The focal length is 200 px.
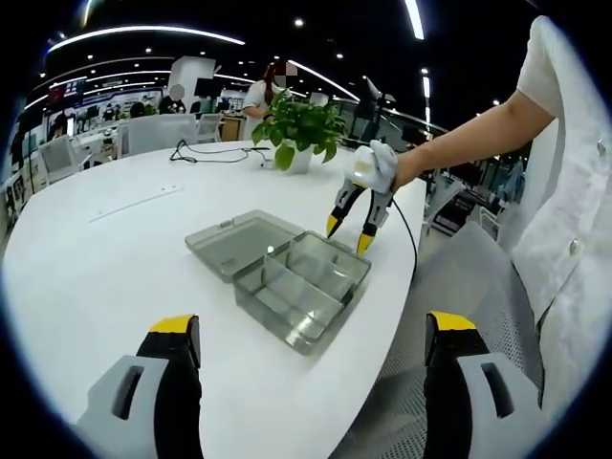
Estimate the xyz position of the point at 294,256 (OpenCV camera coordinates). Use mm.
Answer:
(-26, 45, 314)

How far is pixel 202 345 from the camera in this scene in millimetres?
165

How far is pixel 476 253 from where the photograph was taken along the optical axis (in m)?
0.242

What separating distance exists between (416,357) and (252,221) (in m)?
0.343

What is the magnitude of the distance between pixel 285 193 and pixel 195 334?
49.9 cm

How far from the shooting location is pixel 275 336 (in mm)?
202

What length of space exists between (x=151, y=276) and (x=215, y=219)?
0.609ft

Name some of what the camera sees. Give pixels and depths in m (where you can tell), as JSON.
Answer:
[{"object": "green plant", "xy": [297, 129], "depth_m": 0.633}, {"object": "box", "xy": [292, 277]}]

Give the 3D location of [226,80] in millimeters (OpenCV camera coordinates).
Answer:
(-2355, -4104, 4145)

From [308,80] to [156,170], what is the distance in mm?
5632

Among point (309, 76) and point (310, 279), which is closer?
point (310, 279)

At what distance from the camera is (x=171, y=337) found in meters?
0.066

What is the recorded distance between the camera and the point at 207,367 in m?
0.146

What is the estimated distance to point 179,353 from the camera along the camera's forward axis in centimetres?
5.9

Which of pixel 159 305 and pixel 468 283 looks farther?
pixel 468 283

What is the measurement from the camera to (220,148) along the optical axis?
92.1cm

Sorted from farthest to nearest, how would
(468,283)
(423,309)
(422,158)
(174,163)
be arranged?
(174,163), (422,158), (423,309), (468,283)

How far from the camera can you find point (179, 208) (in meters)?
0.374
